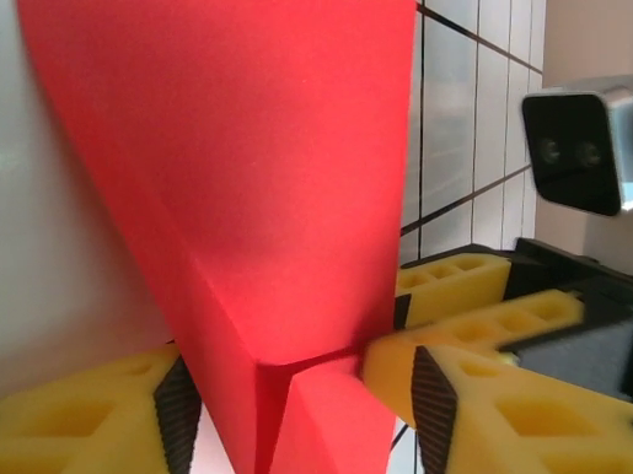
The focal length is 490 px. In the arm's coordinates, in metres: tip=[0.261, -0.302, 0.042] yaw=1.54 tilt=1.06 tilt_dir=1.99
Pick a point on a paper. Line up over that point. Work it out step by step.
Paper: at (241, 162)
Going straight down, the gripper lands at: (184, 333)
Gap right in the picture ≈ -0.006 m (measured parallel to the ground, though from here the point appears right of the landing spot)
Gap up in the picture ≈ 0.039 m
Picture right, in the arm's axes = (cos(yaw), sin(yaw)) = (cos(1.54), sin(1.54)) = (0.031, 1.000)
Picture up, in the arm's axes = (-sin(yaw), cos(yaw)) = (-1.000, 0.031)
Move = gap right × picture right + gap up × picture up = -0.006 × (0.031, 1.000) + 0.039 × (-1.000, 0.031) = (-0.039, -0.005) m
Goal = tip + move = (0.261, -0.302) + (-0.039, -0.005) = (0.222, -0.307) m
Length of the move = √((-0.039)² + (-0.005)²) = 0.039 m
Lined up before the move (within 0.02 m)? 0.039 ≥ 0.02, so no
